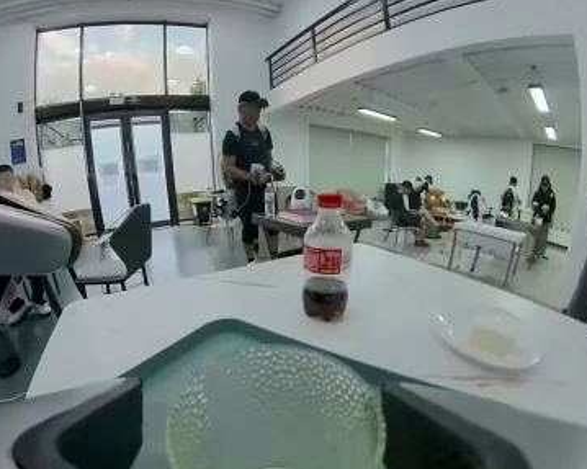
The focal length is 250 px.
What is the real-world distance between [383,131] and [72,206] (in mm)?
7984

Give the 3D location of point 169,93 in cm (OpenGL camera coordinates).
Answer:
(-250.5, 307.0, -453.7)

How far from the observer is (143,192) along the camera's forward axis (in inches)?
183.42

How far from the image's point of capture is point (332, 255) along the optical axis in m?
0.29

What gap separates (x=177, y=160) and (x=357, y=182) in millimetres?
4536

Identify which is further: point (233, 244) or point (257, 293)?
point (233, 244)

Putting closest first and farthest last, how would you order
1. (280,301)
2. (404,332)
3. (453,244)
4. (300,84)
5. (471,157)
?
(404,332)
(280,301)
(453,244)
(300,84)
(471,157)

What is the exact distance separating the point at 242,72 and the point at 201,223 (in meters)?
3.56

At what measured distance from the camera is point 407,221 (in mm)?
4523

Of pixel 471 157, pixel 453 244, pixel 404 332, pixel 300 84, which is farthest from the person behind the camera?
pixel 471 157

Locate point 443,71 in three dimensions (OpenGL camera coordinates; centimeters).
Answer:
(212.0, 227.9, -296.5)

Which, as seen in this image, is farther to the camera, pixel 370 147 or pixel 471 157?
pixel 370 147

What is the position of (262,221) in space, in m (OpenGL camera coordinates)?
(-0.209, 0.092, -1.679)

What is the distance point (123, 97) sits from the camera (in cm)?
400.9

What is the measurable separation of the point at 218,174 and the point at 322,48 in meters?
3.33

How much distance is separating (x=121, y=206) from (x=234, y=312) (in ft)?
17.88

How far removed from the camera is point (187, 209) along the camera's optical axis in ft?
17.48

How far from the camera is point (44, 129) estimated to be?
327.9cm

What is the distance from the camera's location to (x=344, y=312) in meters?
0.34

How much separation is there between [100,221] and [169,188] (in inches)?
64.68

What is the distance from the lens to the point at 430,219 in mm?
4417

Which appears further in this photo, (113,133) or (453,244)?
(113,133)

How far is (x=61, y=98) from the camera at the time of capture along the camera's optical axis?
3.33 meters
